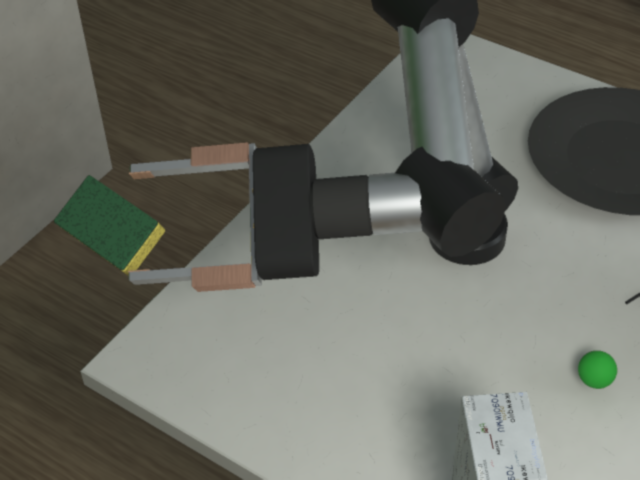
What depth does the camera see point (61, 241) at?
About 95.5 in

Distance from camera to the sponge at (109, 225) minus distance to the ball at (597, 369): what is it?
About -6.4 in

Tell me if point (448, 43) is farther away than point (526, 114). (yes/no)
No

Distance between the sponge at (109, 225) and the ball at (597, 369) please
About 21.7 in

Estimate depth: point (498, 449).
About 39.4 in

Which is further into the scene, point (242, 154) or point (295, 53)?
Point (295, 53)

